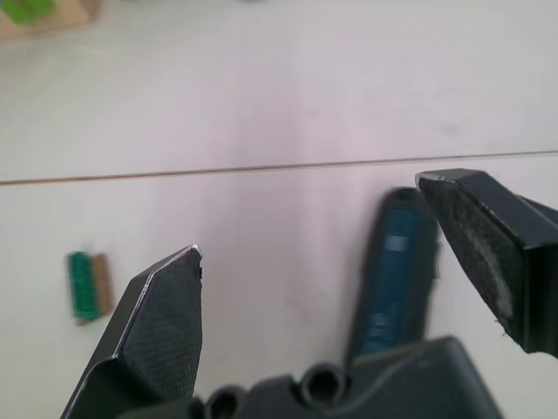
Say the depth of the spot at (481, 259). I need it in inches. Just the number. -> 2.9
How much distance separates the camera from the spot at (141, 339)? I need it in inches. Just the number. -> 2.7
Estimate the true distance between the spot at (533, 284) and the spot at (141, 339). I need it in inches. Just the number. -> 2.9
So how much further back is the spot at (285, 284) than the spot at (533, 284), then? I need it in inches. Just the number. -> 4.5
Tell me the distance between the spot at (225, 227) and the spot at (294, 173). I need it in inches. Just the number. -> 2.1
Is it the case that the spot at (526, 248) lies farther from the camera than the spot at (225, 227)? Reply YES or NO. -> NO
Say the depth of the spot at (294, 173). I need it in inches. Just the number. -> 8.4
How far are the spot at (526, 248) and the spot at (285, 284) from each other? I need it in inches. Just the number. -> 5.0
